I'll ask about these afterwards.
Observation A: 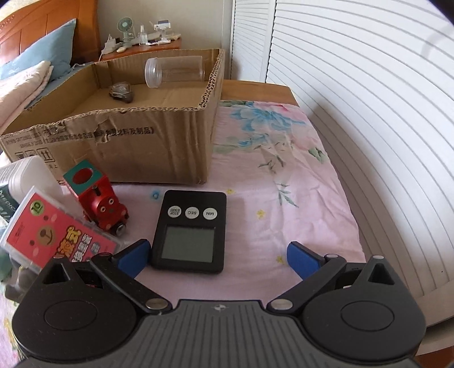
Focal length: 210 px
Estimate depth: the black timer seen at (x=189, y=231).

15 centimeters

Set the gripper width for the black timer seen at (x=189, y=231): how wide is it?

5 centimeters

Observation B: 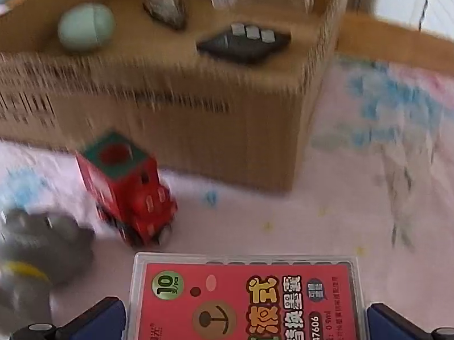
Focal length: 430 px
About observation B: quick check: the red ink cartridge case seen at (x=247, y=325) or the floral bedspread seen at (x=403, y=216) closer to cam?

The red ink cartridge case

